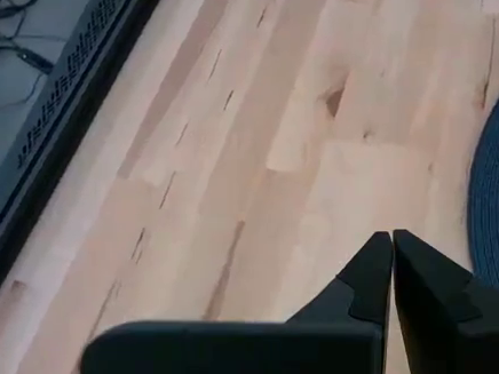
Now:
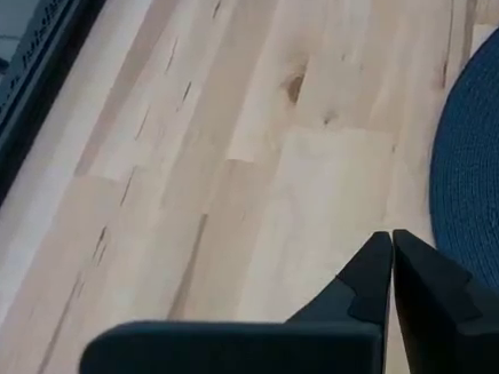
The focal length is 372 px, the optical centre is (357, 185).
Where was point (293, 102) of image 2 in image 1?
[332, 115]
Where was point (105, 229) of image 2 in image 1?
[145, 230]
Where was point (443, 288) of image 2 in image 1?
on the gripper
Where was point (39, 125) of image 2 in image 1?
[87, 126]
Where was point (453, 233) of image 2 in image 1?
[491, 255]
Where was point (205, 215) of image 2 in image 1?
[242, 222]
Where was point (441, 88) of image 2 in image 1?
[480, 109]
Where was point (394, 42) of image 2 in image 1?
[435, 60]
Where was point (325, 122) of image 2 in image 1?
[364, 136]
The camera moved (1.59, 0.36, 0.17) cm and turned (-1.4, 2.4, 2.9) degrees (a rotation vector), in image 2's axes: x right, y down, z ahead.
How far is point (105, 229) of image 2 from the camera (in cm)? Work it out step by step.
In image 1: (145, 230)
Lens distortion: small
Corrected for the turn = (145, 230) rotated by (1.4, -2.4, -2.9) degrees = (127, 233)
Parallax in x = 127 - 105 = 22 px
Pixels from centre = 127 - 357 = -230 px
Depth = (focal length * move right - pixels from centre * move ahead) / parallax = (372 * 1.59 - (-230) * 0.17) / 22 = (591.48 - (-39.1)) / 22 = 630.58 / 22 = 28.7 cm
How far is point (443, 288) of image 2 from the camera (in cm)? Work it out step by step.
In image 1: it moves with the camera, so can't triangulate
Depth by eye ~ 6.9 cm
